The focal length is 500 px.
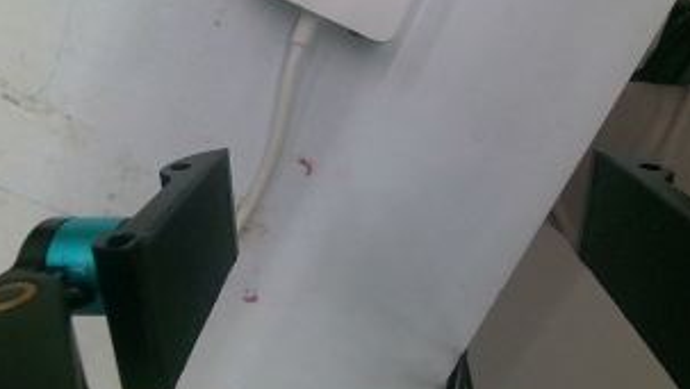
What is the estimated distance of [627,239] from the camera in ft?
0.303

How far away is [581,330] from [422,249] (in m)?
0.892

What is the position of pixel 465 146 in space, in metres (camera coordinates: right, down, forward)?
(0.071, -0.028, 0.286)

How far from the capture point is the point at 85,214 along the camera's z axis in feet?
1.017

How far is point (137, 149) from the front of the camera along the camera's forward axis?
0.968 ft

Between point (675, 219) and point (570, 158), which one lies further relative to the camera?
point (570, 158)

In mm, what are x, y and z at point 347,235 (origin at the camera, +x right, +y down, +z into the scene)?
(2, 25, 307)

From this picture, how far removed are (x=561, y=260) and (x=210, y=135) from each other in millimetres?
878

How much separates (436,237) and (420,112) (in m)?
0.079

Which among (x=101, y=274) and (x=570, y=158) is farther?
(x=570, y=158)

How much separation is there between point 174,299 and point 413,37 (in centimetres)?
22.3

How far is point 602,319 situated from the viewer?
102.2cm

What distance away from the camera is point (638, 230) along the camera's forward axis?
0.292 ft

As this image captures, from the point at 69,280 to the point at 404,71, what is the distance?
0.740 ft

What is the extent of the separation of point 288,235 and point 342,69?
4.20 inches

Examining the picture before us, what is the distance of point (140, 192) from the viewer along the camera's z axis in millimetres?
304

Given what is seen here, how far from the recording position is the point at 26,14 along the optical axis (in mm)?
273

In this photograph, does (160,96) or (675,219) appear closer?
(675,219)

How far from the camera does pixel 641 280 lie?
0.089 m

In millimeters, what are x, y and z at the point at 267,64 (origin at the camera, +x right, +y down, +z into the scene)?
(-43, -73, 276)

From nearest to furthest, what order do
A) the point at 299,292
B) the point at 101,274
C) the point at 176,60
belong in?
the point at 101,274, the point at 176,60, the point at 299,292

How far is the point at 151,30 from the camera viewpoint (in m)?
0.273

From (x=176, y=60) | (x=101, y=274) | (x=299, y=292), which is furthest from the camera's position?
(x=299, y=292)
